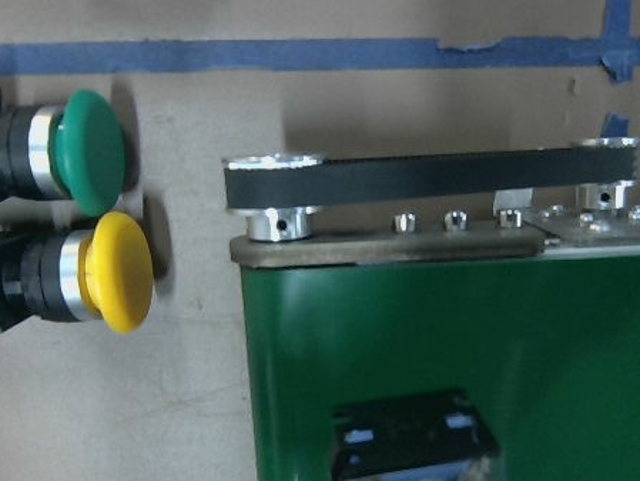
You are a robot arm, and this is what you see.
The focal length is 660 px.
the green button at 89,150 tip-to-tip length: 3.7 centimetres
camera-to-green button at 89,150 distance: 20.0 centimetres
